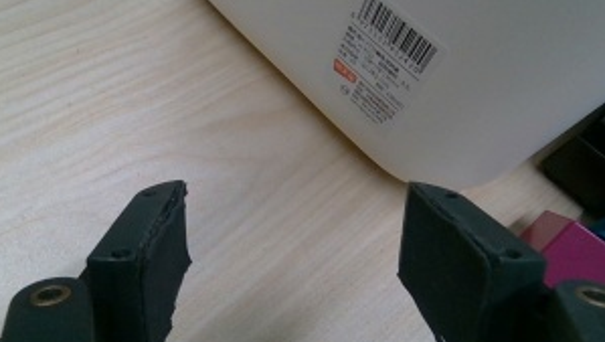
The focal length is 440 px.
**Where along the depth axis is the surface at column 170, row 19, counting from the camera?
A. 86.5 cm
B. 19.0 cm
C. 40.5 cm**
B

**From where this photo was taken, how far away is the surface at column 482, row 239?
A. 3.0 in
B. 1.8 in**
A

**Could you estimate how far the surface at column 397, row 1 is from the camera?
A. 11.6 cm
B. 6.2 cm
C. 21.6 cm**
A

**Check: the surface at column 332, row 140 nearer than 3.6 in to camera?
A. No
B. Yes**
A

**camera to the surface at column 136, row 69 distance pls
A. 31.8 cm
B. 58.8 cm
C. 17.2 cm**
C

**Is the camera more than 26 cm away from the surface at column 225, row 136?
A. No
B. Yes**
A

